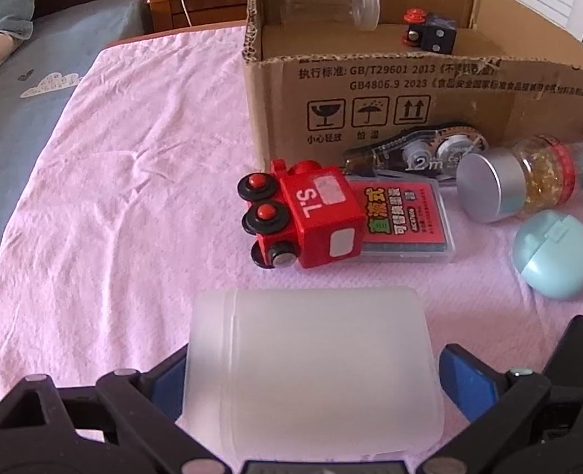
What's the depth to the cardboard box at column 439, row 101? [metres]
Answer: 0.208 m.
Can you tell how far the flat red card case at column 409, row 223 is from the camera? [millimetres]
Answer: The depth is 204 mm.
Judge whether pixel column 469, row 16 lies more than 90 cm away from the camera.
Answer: No
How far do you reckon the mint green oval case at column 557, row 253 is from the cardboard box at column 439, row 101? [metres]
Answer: ~0.103 m
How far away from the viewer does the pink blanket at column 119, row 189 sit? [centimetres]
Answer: The depth is 24.5 cm.
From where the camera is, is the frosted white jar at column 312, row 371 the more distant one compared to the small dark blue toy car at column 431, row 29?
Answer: No
